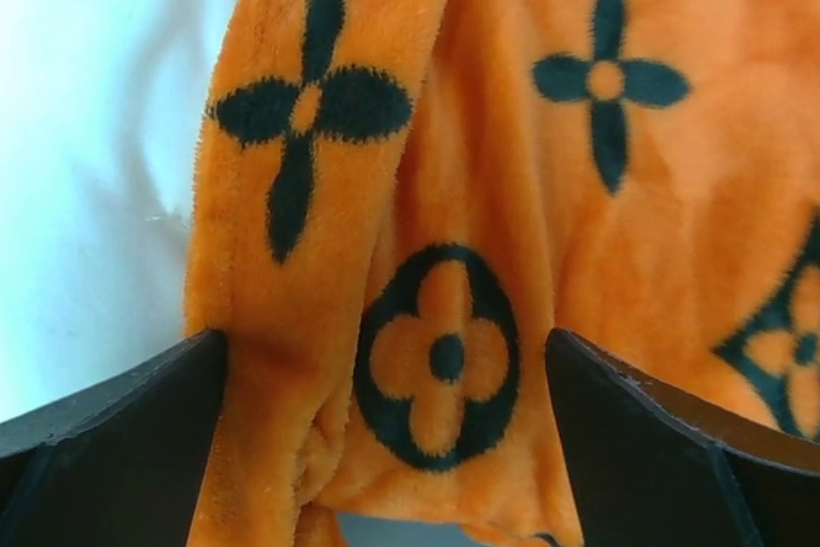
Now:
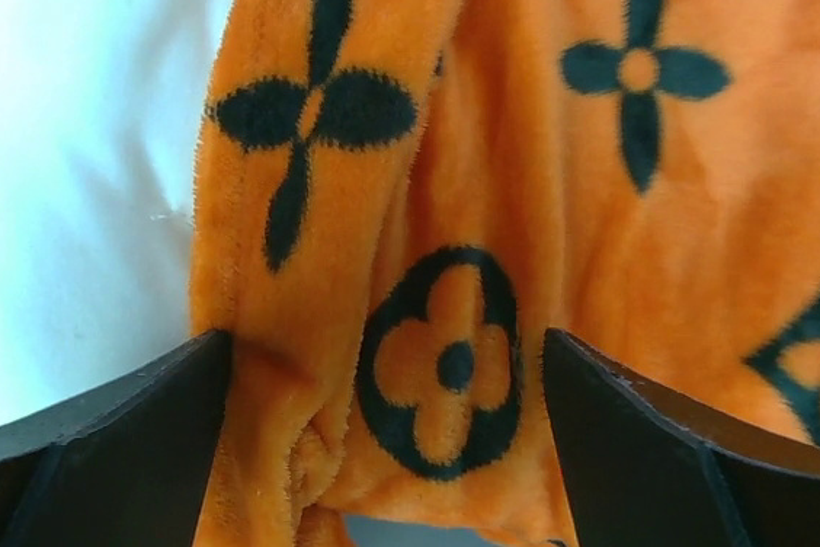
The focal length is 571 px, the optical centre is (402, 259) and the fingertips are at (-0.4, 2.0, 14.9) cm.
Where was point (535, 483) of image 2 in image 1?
[525, 472]
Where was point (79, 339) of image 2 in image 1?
[72, 337]
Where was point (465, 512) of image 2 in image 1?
[459, 504]
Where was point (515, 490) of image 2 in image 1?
[507, 479]
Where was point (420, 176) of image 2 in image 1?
[407, 177]
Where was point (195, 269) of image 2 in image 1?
[192, 265]
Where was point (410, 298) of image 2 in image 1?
[402, 294]
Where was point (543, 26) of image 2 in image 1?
[515, 40]
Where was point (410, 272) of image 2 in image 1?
[400, 270]
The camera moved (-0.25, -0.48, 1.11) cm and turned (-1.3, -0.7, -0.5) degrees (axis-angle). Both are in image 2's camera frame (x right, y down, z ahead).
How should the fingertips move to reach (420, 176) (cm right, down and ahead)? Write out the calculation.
Same point in image 1: (407, 177)
Lens distortion: small
Corrected for the turn = (407, 177) rotated by (1.3, 0.7, 0.5) degrees = (415, 164)
Shift in y = 164 − 176 = -12 px
Pixels from centre = 164 − 259 = -95 px
Depth = (focal length × move down − pixels from centre × move ahead) / shift = (571 × (-0.48) − (-95) × 1.11) / (-12) = (-274.08 − (-105.45)) / (-12) = -168.63 / (-12) = 14.1 cm
Right of the camera = (x − centre x) × depth / focal length = (420 − 402) × 14.1 / 571 = 0.4 cm
Down from the camera = (y − centre y) × depth / focal length = (176 − 259) × 14.1 / 571 = -2.0 cm
From the fingertips = (right, down, depth) − fingertips = (0.4, -2.0, 14.1) − (-0.4, 2.0, 14.9) = (0.8, -4.0, -0.8) cm
Between the fingers? no
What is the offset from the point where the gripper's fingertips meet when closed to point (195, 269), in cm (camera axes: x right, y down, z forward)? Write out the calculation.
Same point in image 1: (192, 265)
Lens distortion: small
Corrected for the turn = (192, 265) rotated by (1.3, 0.7, 0.5) degrees = (200, 250)
Shift in y = 250 − 269 = -19 px
Pixels from centre = 250 − 259 = -9 px
Depth = (focal length × move down − pixels from centre × move ahead) / shift = (571 × (-0.48) − (-9) × 1.11) / (-19) = (-274.08 − (-9.99)) / (-19) = -264.09 / (-19) = 13.9 cm
Right of the camera = (x − centre x) × depth / focal length = (195 − 402) × 13.9 / 571 = -5.0 cm
Down from the camera = (y − centre y) × depth / focal length = (269 − 259) × 13.9 / 571 = 0.2 cm
From the fingertips = (right, down, depth) − fingertips = (-5.0, 0.2, 13.9) − (-0.4, 2.0, 14.9) = (-4.6, -1.8, -1.0) cm
Between the fingers? no
